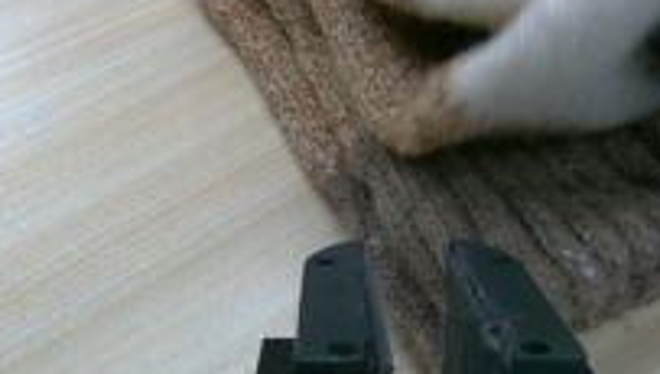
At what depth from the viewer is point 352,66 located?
18.6 cm

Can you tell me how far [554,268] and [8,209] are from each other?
13.8cm

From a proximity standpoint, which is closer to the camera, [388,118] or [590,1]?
[590,1]

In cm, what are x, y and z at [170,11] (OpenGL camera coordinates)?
(-5.1, 5.6, -23.4)

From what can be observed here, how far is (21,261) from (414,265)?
0.318 ft

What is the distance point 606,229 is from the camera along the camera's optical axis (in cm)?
16.5

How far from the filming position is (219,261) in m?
0.178

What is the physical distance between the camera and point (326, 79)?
0.658 feet

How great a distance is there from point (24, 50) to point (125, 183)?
0.062m

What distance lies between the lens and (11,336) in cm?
16.3

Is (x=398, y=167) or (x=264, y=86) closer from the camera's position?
(x=398, y=167)

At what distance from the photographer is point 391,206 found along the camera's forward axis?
17.9cm

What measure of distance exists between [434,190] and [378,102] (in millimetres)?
26

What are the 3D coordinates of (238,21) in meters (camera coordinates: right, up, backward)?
(-0.028, 0.050, -0.222)

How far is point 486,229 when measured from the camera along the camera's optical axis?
17.2 centimetres

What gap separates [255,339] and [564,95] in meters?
0.088

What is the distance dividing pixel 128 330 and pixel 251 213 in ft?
0.144

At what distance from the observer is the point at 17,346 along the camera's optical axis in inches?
6.36

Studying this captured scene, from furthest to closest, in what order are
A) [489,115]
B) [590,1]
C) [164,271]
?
[164,271], [489,115], [590,1]

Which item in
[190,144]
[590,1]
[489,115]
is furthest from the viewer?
[190,144]

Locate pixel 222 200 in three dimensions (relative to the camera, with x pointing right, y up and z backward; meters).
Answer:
(-0.028, -0.004, -0.190)

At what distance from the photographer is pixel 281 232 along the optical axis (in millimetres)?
184
